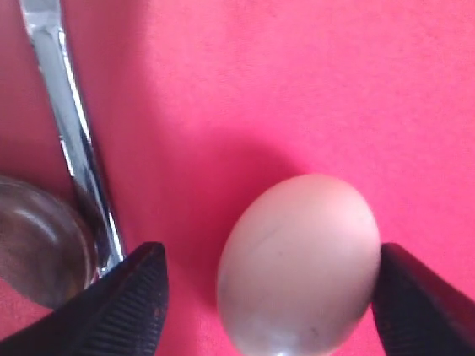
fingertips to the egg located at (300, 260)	2 centimetres
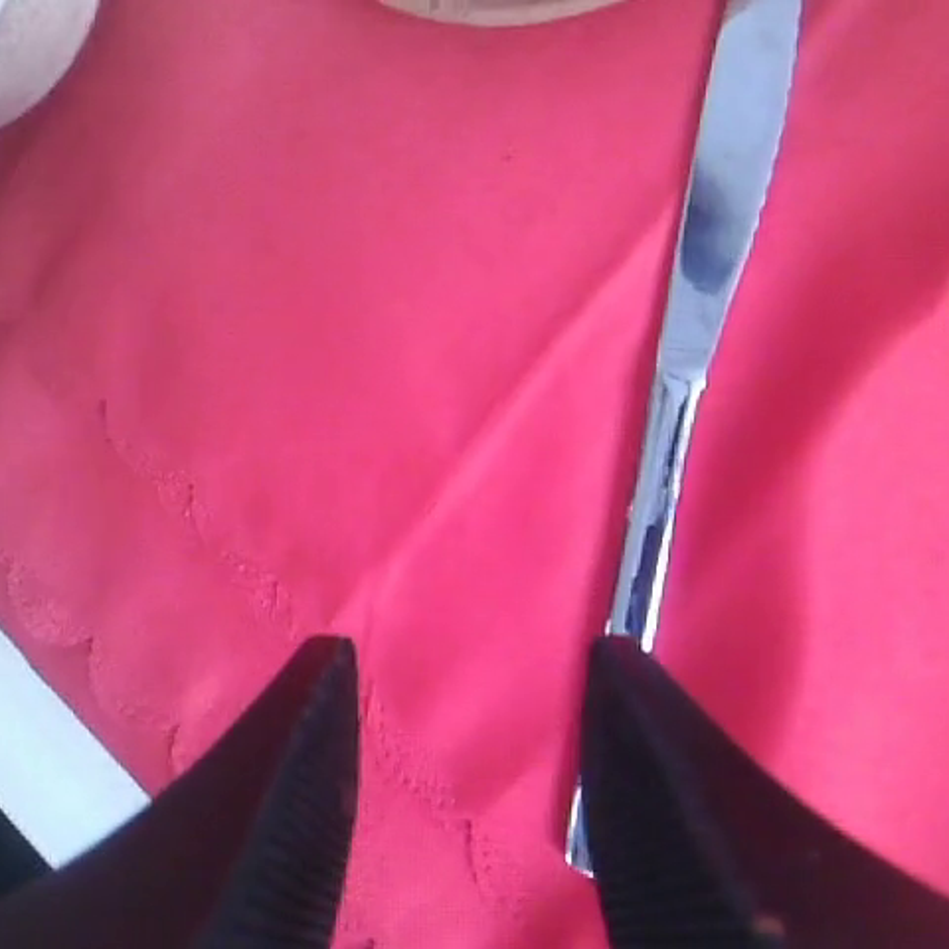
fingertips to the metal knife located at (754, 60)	15 centimetres
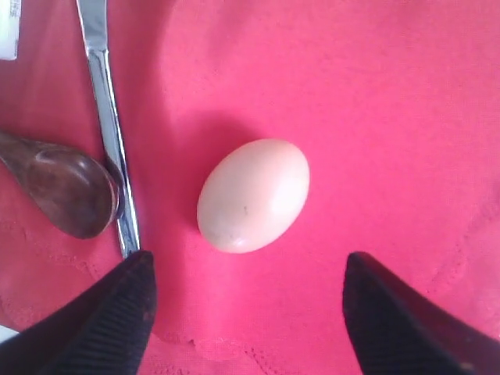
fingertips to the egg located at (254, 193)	4 centimetres
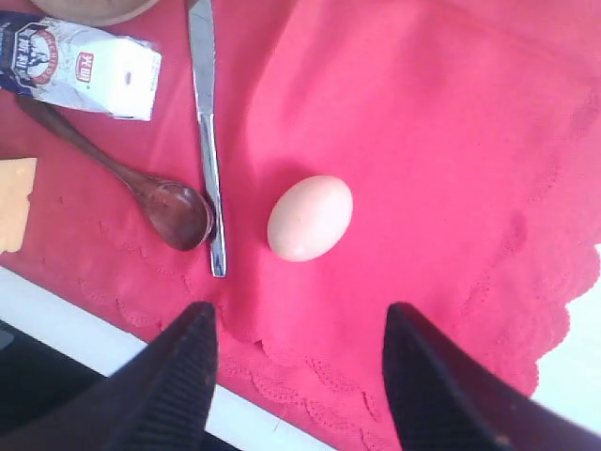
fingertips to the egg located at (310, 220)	14 centimetres
